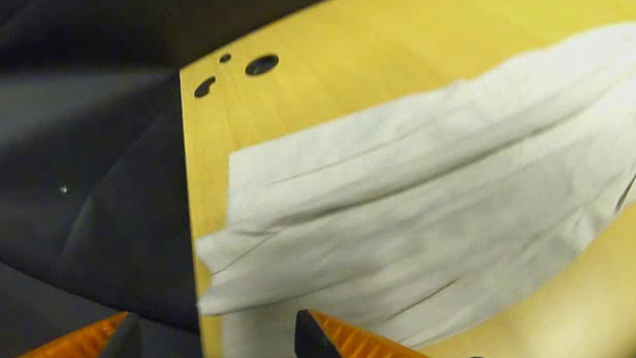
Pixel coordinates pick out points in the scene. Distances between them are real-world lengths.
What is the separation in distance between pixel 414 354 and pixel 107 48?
1.839 feet

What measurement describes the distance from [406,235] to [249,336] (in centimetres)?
14.4

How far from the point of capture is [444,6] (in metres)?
0.440

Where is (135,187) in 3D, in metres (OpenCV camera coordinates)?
(-0.321, 0.018, 0.517)

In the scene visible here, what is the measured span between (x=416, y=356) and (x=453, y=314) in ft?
0.365

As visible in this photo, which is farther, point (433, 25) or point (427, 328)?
point (433, 25)

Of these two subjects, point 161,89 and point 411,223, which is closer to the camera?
point 411,223

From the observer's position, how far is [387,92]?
1.165ft

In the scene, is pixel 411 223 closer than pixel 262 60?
Yes

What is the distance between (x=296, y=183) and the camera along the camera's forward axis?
0.949 feet

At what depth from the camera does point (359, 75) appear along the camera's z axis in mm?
388

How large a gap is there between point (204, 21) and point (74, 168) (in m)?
0.357

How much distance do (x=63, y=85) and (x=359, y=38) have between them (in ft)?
1.530

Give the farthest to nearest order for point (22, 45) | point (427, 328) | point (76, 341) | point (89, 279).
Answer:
1. point (89, 279)
2. point (22, 45)
3. point (427, 328)
4. point (76, 341)

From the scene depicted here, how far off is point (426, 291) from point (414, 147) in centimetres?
13.9

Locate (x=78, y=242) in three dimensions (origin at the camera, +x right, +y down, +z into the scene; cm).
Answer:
(-38.7, 12.8, 42.7)

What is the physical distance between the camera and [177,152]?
57.2 centimetres

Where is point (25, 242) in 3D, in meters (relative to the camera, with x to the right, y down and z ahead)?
(-0.432, 0.120, 0.342)

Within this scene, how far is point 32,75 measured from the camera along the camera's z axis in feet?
1.097

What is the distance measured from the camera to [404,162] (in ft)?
0.901

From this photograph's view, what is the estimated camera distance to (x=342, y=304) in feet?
0.710

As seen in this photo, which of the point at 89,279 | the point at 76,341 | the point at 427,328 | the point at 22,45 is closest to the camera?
the point at 76,341

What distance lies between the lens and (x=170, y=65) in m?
0.507
